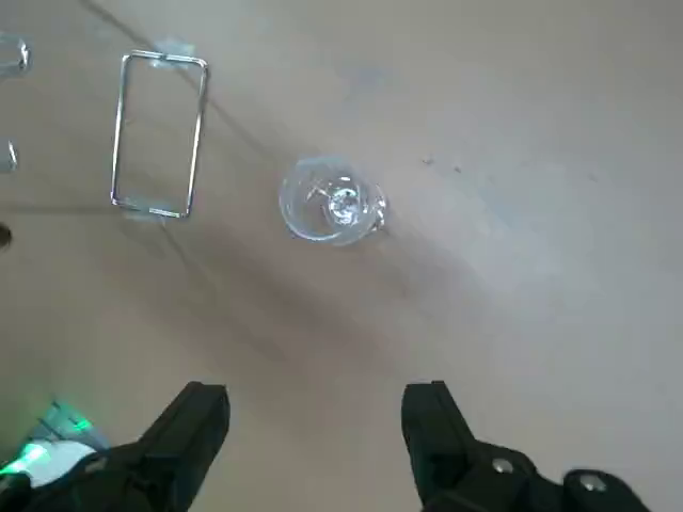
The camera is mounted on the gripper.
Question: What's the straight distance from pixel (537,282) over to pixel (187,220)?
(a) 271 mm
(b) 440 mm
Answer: b

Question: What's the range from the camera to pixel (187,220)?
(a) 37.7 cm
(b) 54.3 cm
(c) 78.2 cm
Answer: b

